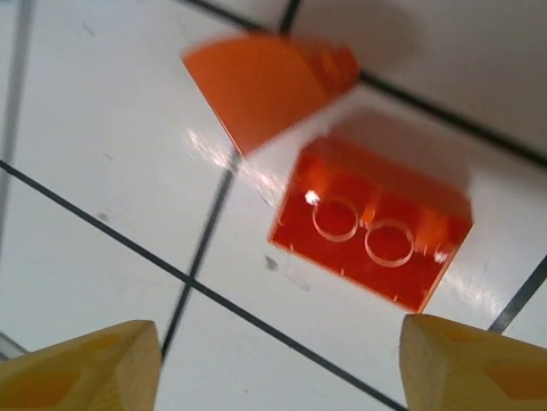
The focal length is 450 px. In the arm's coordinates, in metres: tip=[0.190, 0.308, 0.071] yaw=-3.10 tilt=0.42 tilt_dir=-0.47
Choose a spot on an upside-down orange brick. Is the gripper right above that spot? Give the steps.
Upside-down orange brick: at (371, 236)
Where the gripper would land: (327, 259)
Gap right in the image ~ 0.011 m
Gap up in the image ~ 0.009 m
Image right, in the arm's axes = (cos(yaw), sin(yaw)) = (cos(-3.10), sin(-3.10)) = (-0.999, -0.042)
Image up, in the arm's axes = (-sin(yaw), cos(yaw)) = (0.042, -0.999)
Move = gap right * image right + gap up * image up = 0.011 * (-0.999, -0.042) + 0.009 * (0.042, -0.999) = (-0.011, -0.009) m
Goal = tip + move = (0.190, 0.308) + (-0.011, -0.009) = (0.179, 0.299) m
Distance to move = sqrt((-0.011)**2 + (-0.009)**2) = 0.014 m
Lined up (within 0.02 m)? 0.014 < 0.02, so yes
